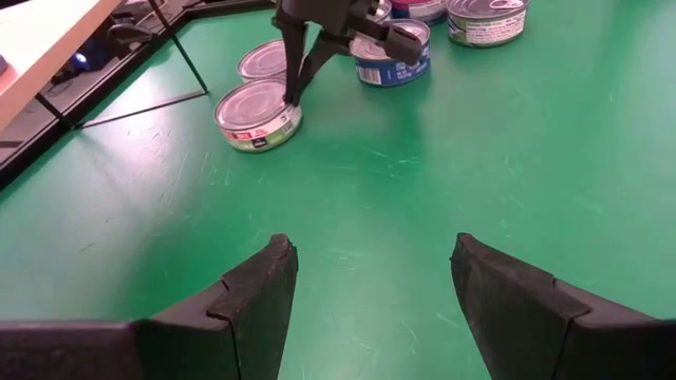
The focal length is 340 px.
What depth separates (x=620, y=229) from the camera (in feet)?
0.697

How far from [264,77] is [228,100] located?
49 mm

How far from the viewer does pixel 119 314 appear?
0.259 meters

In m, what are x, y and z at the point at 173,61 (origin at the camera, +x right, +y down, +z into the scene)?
(-0.273, -0.214, 0.553)

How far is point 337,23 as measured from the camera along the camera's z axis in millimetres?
262

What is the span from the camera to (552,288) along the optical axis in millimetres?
68

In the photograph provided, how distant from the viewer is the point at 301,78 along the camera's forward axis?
12.69 inches

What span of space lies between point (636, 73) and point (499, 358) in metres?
0.342

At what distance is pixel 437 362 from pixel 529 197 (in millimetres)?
132

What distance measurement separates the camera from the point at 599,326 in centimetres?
5.3

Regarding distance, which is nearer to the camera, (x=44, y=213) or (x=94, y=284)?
(x=94, y=284)

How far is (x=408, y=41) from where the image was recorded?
0.297 meters

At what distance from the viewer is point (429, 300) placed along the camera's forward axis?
21.2cm

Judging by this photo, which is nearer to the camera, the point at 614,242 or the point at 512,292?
the point at 512,292

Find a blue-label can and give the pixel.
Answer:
(393,58)

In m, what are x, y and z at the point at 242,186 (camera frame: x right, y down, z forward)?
(-0.092, -0.007, 0.320)

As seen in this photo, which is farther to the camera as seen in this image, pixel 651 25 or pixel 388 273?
pixel 651 25

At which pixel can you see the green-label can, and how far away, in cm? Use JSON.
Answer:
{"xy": [259, 112], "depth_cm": 33.4}

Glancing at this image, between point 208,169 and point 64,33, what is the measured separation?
153mm
